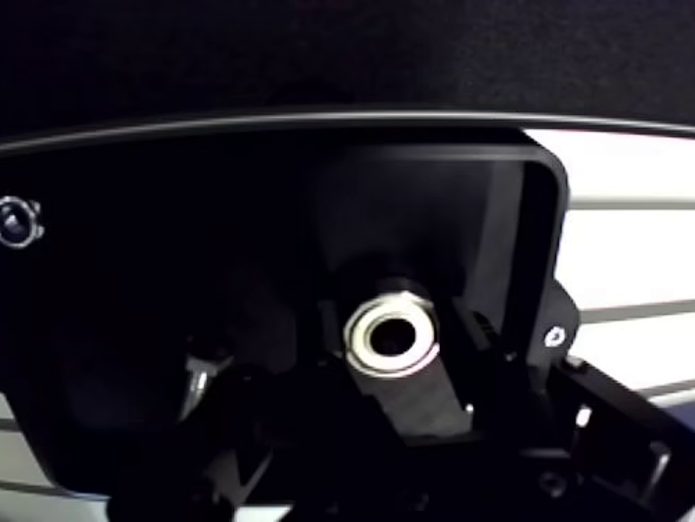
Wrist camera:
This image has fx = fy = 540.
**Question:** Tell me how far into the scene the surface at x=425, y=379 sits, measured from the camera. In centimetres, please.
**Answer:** It's 19.6 centimetres away.

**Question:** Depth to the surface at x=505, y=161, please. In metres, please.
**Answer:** About 0.156 metres.

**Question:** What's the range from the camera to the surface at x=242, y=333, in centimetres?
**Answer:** Around 17.5 centimetres.

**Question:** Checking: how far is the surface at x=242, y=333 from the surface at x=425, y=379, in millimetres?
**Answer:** About 71 millimetres apart.

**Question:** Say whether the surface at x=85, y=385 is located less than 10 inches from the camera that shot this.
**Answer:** Yep

